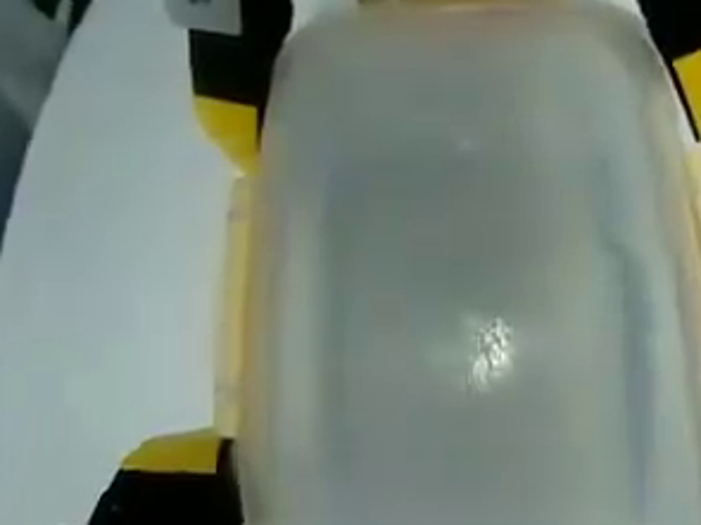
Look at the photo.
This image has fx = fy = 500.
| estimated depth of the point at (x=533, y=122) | 0.134m |
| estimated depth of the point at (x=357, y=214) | 0.139m |
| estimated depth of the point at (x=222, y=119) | 0.136m |
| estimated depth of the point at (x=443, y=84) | 0.142m |
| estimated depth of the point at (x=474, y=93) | 0.139m |
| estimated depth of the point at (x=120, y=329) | 0.209m |
